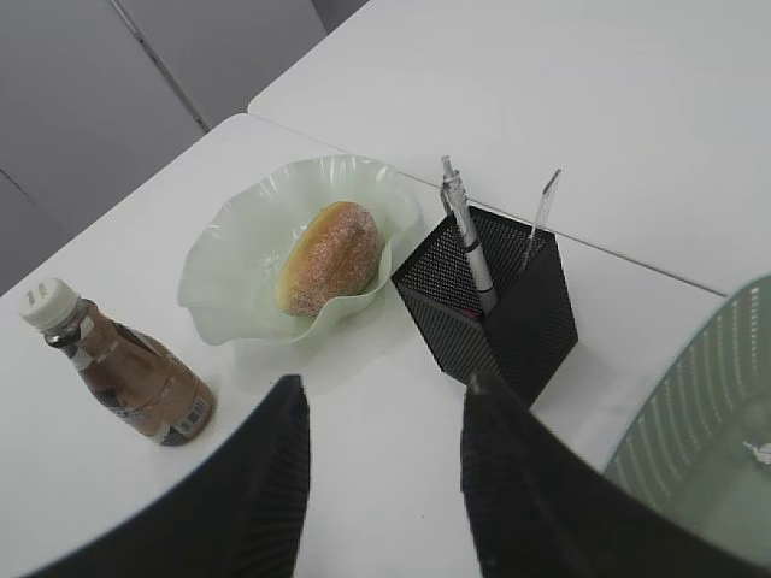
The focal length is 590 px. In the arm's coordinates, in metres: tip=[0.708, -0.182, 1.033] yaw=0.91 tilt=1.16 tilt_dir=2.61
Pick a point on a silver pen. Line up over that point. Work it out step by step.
Silver pen: pixel (453, 193)
Where the gripper would land: below the image
Offset right in the image ≈ 0.008 m
Offset up in the image ≈ 0.210 m
Image right, in the arm's axes = (cos(yaw), sin(yaw)) = (cos(0.91), sin(0.91)) = (0.614, 0.790)
Image up, in the arm's axes = (-sin(yaw), cos(yaw)) = (-0.790, 0.614)
Move = offset right × image right + offset up × image up = 0.008 × (0.614, 0.790) + 0.210 × (-0.790, 0.614) = (-0.161, 0.135) m
Goal = tip + move = (0.708, -0.182) + (-0.161, 0.135) = (0.547, -0.047) m
Distance to move = √((-0.161)² + 0.135²) = 0.210 m
Lined up before the move (within 0.02 m)? 0.210 ≥ 0.02, so no
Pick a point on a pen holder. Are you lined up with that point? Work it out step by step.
Pen holder: pixel (521, 342)
Where the gripper would land: below the image
Offset right in the image ≈ 0.030 m
Offset up in the image ≈ 0.132 m
Image right, in the arm's axes = (cos(yaw), sin(yaw)) = (cos(0.91), sin(0.91)) = (0.614, 0.790)
Image up, in the arm's axes = (-sin(yaw), cos(yaw)) = (-0.790, 0.614)
Move = offset right × image right + offset up × image up = 0.030 × (0.614, 0.790) + 0.132 × (-0.790, 0.614) = (-0.086, 0.105) m
Goal = tip + move = (0.708, -0.182) + (-0.086, 0.105) = (0.622, -0.077) m
Distance to move = √((-0.086)² + 0.105²) = 0.136 m
Lined up (within 0.02 m)? 0.136 ≥ 0.02, so no
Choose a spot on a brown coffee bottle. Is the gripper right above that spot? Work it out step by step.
Brown coffee bottle: pixel (129, 372)
Where the gripper would land: below the image
Offset right in the image ≈ -0.237 m
Offset up in the image ≈ 0.160 m
Image right, in the arm's axes = (cos(yaw), sin(yaw)) = (cos(0.91), sin(0.91)) = (0.614, 0.790)
Image up, in the arm's axes = (-sin(yaw), cos(yaw)) = (-0.790, 0.614)
Move = offset right × image right + offset up × image up = -0.237 × (0.614, 0.790) + 0.160 × (-0.790, 0.614) = (-0.272, -0.089) m
Goal = tip + move = (0.708, -0.182) + (-0.272, -0.089) = (0.436, -0.271) m
Distance to move = √((-0.272)² + (-0.089)²) = 0.286 m
Lined up (within 0.02 m)? 0.286 ≥ 0.02, so no
